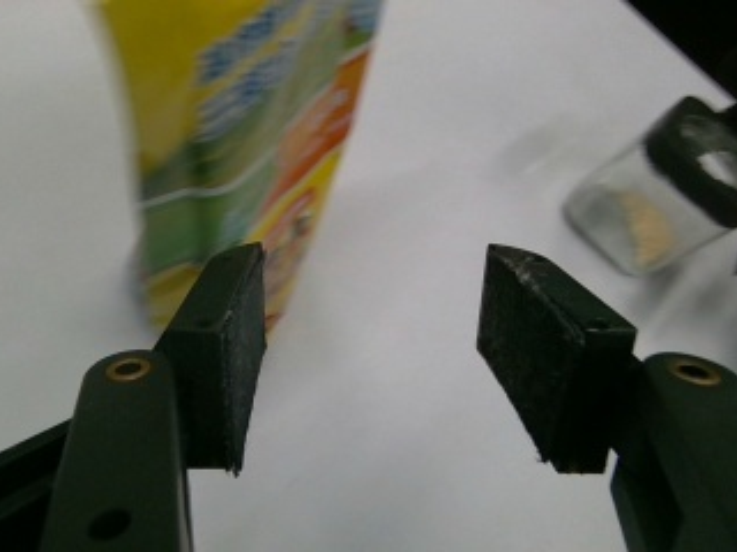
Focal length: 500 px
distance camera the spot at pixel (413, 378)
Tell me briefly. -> Roughly 25.1 centimetres.
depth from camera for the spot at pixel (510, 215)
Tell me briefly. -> Roughly 33.4 centimetres.
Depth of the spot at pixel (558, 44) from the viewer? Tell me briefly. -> About 46.1 centimetres.
